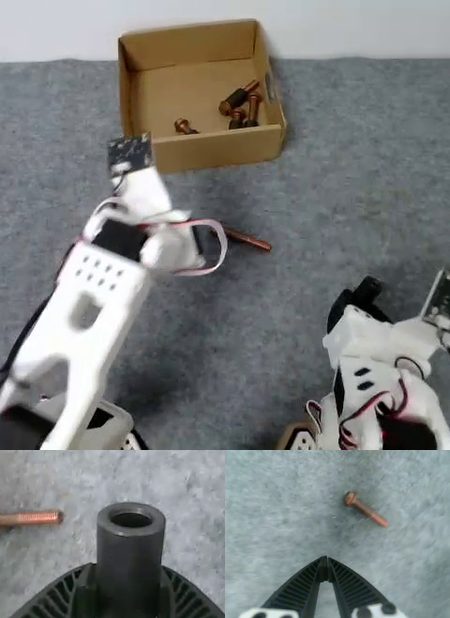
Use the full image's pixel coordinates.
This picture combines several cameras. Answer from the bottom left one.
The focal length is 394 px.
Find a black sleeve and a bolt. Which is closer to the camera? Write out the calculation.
Black sleeve: at (129, 563), depth ≈ 11.2 cm
Bolt: at (10, 518), depth ≈ 28.2 cm
Depths: 11.2 < 28.2
Closer: black sleeve
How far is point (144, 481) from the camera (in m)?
0.273
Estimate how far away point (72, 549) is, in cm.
27.0
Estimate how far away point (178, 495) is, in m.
0.262
